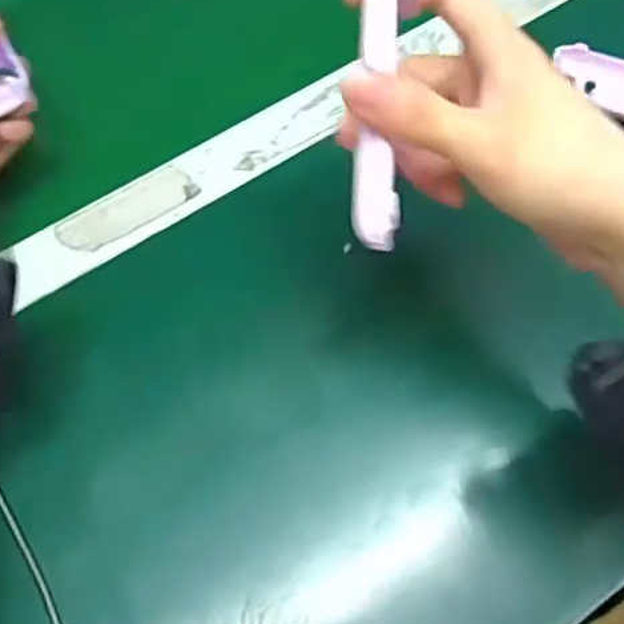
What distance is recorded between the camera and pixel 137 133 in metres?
0.645

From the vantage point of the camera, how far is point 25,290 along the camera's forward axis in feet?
1.461

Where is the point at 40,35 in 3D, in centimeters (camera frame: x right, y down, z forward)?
(-21.7, -22.3, 59.6)

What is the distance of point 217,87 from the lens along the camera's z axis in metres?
0.663

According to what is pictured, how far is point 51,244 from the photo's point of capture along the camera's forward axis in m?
0.465

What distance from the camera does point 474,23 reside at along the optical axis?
1.003 feet

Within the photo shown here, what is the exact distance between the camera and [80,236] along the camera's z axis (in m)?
0.469

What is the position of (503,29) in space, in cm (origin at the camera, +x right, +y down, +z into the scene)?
(7.6, -11.4, 30.1)

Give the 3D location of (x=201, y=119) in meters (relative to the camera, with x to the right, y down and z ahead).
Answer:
(-0.097, -0.173, 0.665)

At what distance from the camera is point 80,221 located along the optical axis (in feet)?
1.560

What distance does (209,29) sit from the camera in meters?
0.652

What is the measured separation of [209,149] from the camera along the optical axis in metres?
0.491
